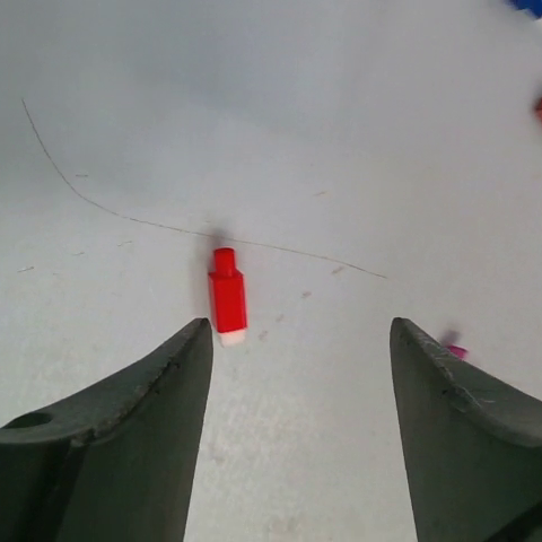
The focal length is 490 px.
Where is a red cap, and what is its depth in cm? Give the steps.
Pixel: (227, 293)
Edges: (224, 249), (230, 331)
Apparent span = √((230 - 224)² + (331 - 249)²) = 82 px
True span ≈ 3.4 cm
Depth = focal length · true span / apparent span = 490 · 3.4 / 82 = 20.3 cm
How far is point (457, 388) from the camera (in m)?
0.090
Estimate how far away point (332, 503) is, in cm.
26.9
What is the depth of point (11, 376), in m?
0.180
